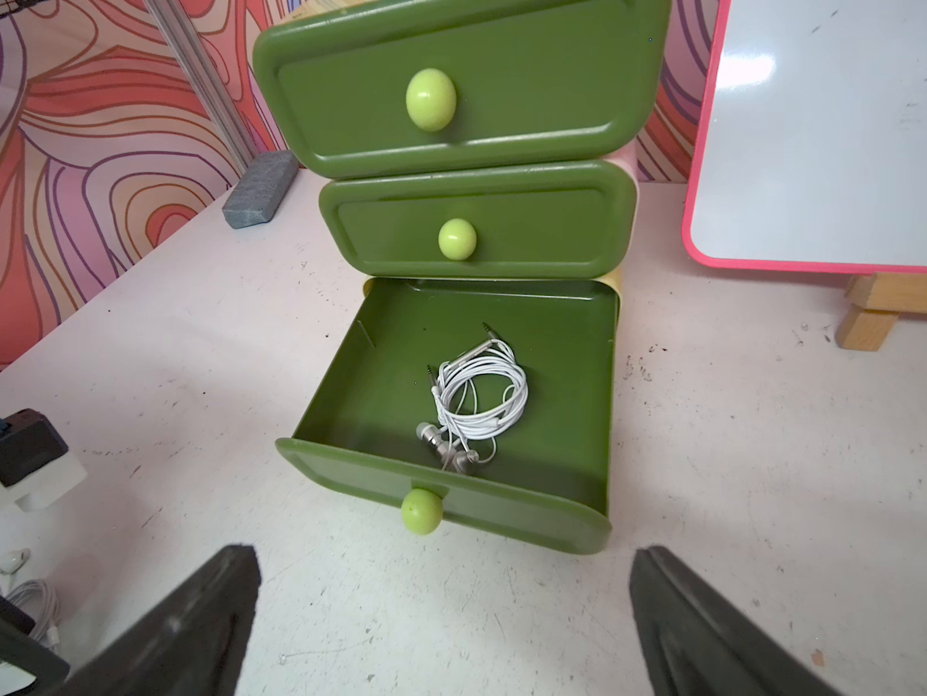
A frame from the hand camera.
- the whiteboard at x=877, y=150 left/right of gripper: Right
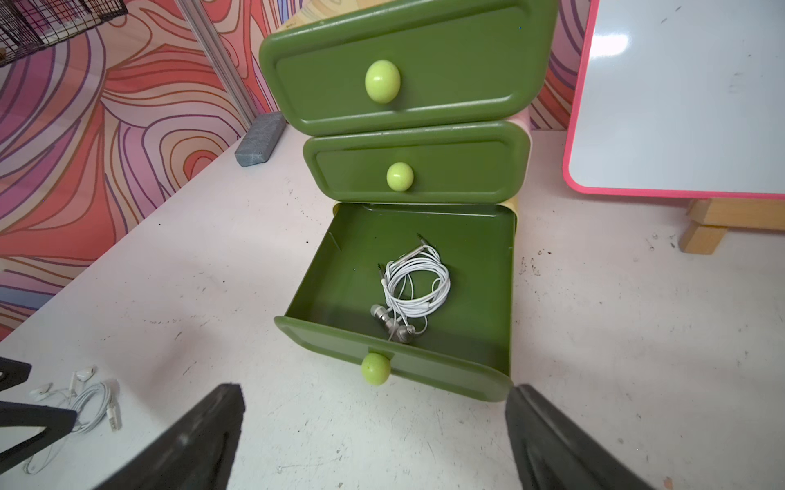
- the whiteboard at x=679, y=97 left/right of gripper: Right
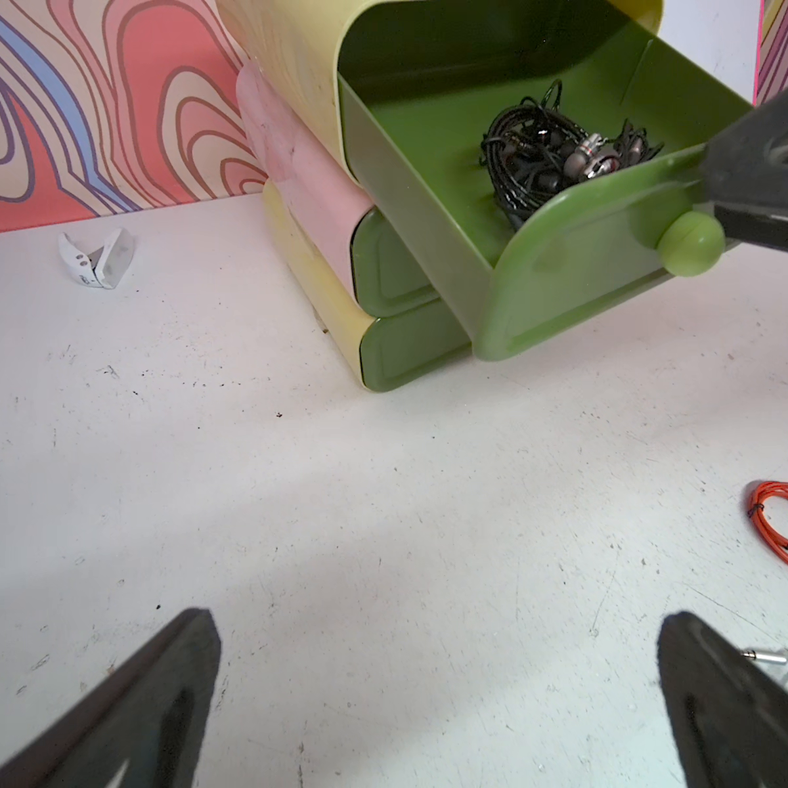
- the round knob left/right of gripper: Right
